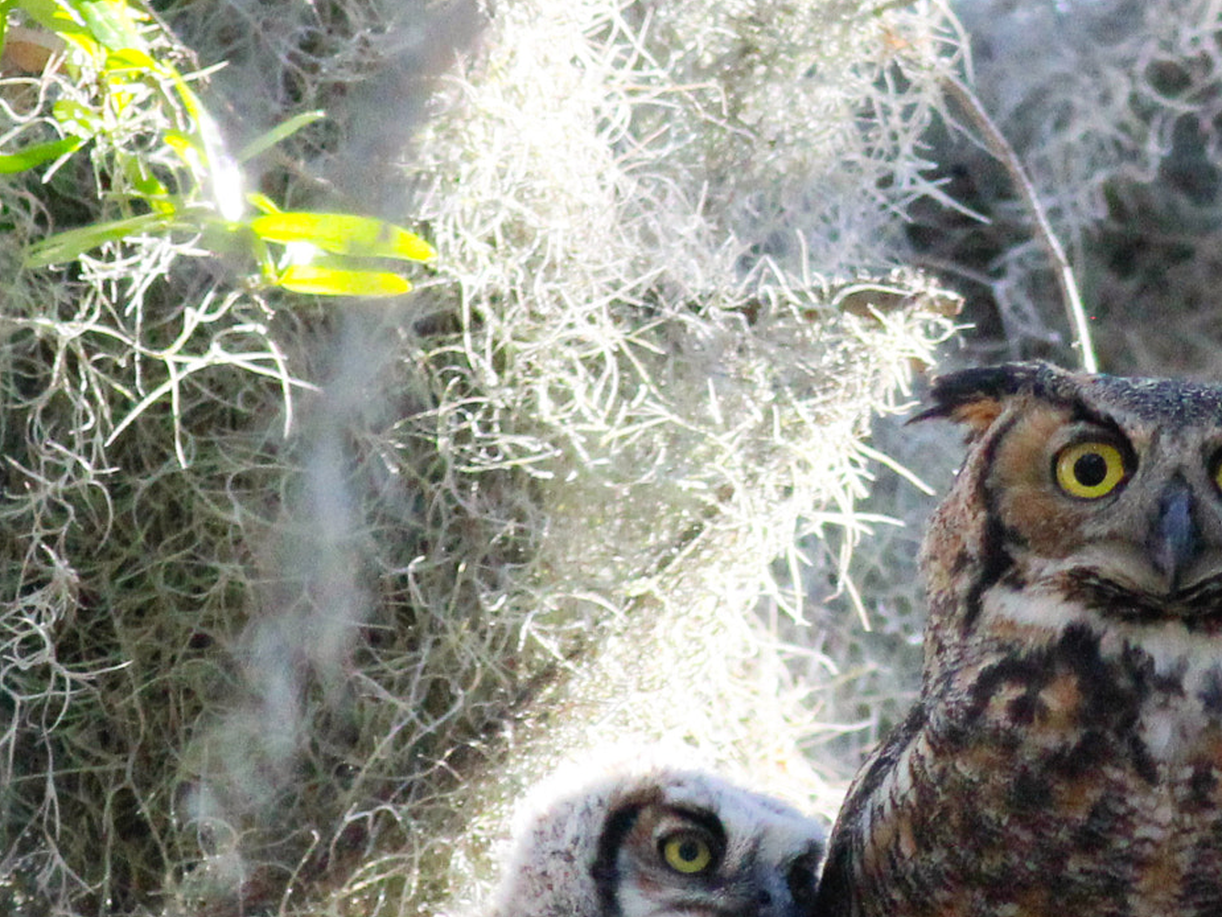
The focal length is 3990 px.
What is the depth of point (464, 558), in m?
1.856
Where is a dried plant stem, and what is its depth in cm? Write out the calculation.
Location: (1033, 213)
Opposite edges: (950, 72), (1101, 370)
Size in the image = √((1101 - 950)² + (370 - 72)²) = 334 px
Real size ≈ 17.8 cm
Depth = focal length × real size / size in the image = 3990 × 17.8 / 334 = 212.6 cm
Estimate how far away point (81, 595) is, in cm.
180.0
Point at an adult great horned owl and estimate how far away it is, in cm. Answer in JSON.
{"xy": [1110, 781], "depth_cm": 176.2}
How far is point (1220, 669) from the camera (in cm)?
180.2
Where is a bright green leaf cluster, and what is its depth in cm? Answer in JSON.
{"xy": [119, 40], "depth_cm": 167.3}
